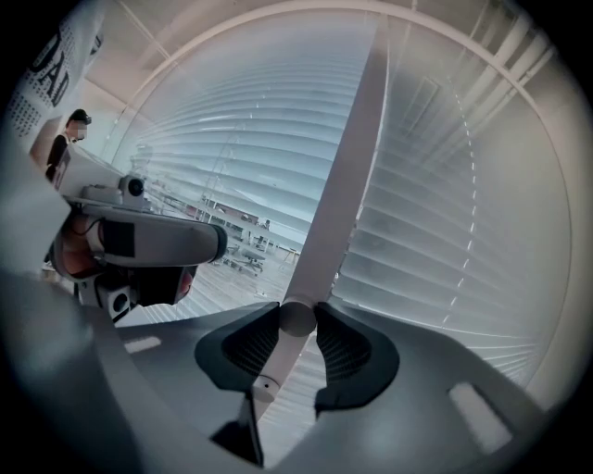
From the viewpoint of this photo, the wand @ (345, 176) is 10.6 centimeters away.
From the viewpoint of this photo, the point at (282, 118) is 18.4 centimeters away.
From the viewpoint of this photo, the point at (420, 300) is 11.2 centimeters away.
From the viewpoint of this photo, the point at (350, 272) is 13.1 centimeters away.
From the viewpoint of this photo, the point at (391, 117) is 13.2 centimeters away.
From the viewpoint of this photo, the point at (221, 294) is 17.2 centimeters away.
